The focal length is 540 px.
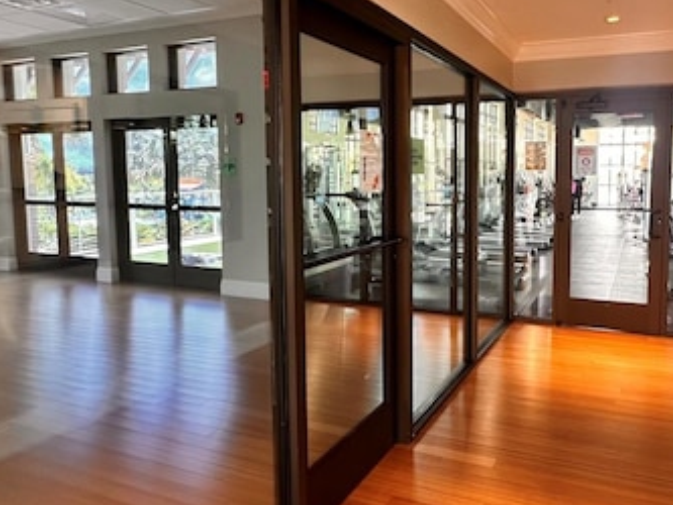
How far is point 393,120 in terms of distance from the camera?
9.58ft

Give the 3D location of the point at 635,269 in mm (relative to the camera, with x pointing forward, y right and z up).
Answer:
(4877, 2959, -177)

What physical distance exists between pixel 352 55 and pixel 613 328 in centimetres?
398

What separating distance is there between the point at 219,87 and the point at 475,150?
2.55 meters

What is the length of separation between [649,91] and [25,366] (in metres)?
5.52

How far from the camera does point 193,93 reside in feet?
18.3

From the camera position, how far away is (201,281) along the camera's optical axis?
5.87 meters

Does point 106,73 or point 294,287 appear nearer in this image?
point 294,287

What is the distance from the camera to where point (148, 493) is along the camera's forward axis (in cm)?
298

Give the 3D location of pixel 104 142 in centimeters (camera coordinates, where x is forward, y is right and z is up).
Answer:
(564, -214, 108)

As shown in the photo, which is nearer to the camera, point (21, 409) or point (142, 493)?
point (142, 493)

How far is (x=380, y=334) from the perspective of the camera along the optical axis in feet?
10.2

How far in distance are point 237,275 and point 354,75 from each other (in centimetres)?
300

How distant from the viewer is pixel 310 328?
2553 mm

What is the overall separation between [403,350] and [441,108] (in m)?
1.74

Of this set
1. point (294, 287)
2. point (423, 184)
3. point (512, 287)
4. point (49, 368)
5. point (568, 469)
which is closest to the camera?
point (294, 287)

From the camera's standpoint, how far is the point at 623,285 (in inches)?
196

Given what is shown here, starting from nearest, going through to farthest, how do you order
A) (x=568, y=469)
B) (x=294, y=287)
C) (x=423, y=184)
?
(x=294, y=287), (x=568, y=469), (x=423, y=184)

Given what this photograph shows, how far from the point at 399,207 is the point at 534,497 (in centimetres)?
164

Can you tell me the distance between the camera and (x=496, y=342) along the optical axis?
4.89 meters

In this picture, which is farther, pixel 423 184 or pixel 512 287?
pixel 512 287

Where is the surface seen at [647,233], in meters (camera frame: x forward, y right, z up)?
(4.67, 2.98, 0.18)

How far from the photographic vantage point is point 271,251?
2161 mm
